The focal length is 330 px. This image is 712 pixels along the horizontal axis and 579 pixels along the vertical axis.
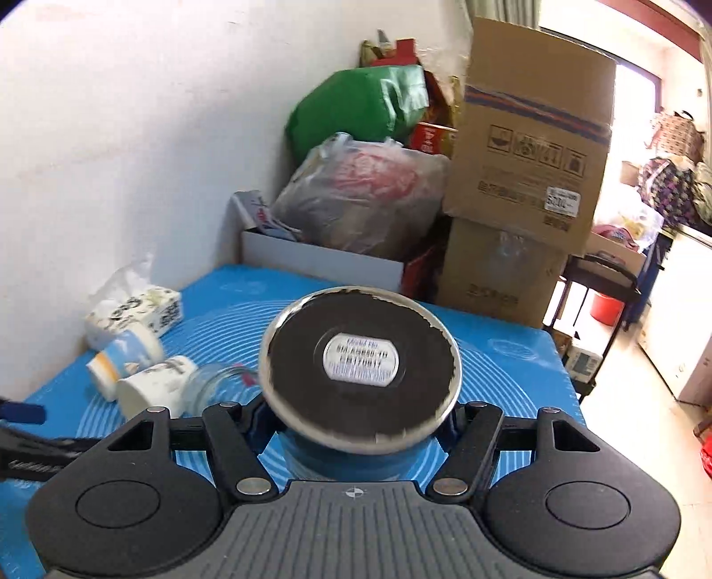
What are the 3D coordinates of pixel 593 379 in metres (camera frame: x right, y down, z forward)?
(0.560, 0.156, 0.628)

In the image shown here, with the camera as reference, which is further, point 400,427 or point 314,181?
point 314,181

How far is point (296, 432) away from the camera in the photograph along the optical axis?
0.291 ft

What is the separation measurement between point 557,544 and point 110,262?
0.536 m

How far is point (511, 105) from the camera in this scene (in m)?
0.396

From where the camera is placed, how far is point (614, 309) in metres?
1.687

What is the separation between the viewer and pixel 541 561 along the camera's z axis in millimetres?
34

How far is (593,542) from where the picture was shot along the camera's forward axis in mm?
34

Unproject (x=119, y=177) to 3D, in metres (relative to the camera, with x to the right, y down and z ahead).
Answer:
(-0.336, -0.192, 0.355)

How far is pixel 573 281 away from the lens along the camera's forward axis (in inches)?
22.86

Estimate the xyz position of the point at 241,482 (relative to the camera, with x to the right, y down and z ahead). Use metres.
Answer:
(-0.023, 0.034, 0.058)

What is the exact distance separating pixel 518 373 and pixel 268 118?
2.405 feet

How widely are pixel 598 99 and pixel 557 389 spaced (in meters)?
0.455

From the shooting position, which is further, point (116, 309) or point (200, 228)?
point (200, 228)

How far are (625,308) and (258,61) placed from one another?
956 millimetres

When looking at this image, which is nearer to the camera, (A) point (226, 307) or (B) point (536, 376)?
(B) point (536, 376)

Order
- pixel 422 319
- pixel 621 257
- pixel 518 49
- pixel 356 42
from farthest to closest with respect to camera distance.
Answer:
1. pixel 356 42
2. pixel 621 257
3. pixel 518 49
4. pixel 422 319

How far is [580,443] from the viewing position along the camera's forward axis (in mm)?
68

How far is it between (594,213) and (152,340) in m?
0.644

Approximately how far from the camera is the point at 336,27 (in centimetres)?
79.0

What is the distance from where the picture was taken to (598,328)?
65.61 inches

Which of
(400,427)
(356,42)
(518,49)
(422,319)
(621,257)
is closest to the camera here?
(400,427)

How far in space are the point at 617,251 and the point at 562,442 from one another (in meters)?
0.687
